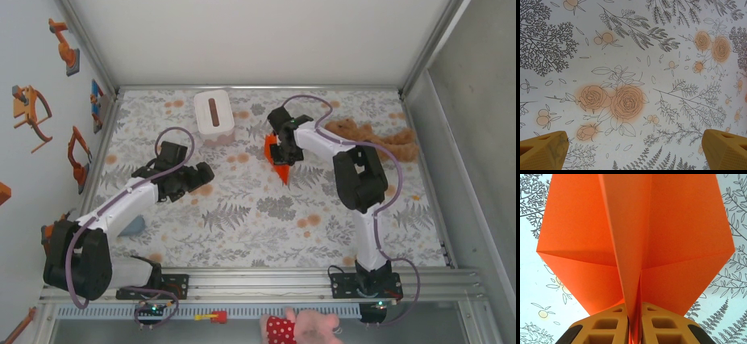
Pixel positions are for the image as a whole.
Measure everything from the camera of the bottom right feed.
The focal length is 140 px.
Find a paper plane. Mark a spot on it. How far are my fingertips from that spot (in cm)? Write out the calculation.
Where the fingertips would meet: at (634, 309), depth ~ 9.4 cm
Paper plane: at (662, 227), depth ~ 7.8 cm
Forward = object depth - fingertip depth = 7.8 - 9.4 = -1.6 cm
Right of the fingertips ~ 1.5 cm
Down from the fingertips ~ -5.2 cm
Straight-line distance = sqrt(forward**2 + right**2 + down**2) = sqrt((-1.6)**2 + 1.5**2 + (-5.2)**2) = 5.6 cm
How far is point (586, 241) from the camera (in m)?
0.079
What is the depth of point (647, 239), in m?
0.078
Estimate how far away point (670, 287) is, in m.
0.084
